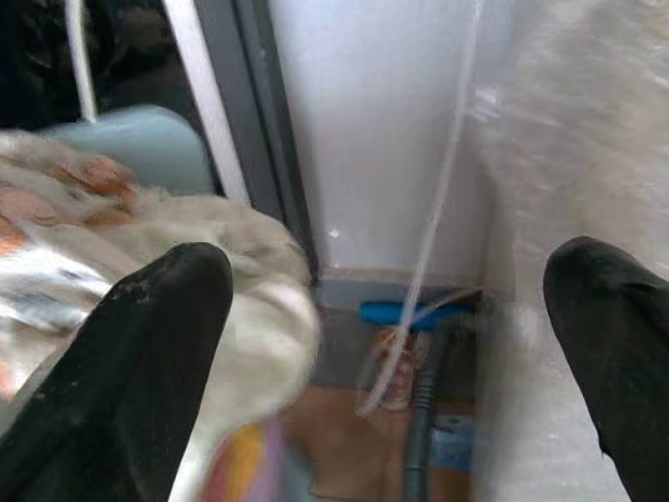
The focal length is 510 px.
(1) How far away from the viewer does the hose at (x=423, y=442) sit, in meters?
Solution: 0.823
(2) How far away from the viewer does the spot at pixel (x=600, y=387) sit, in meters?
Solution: 0.081
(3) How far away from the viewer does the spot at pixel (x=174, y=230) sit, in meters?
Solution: 0.266
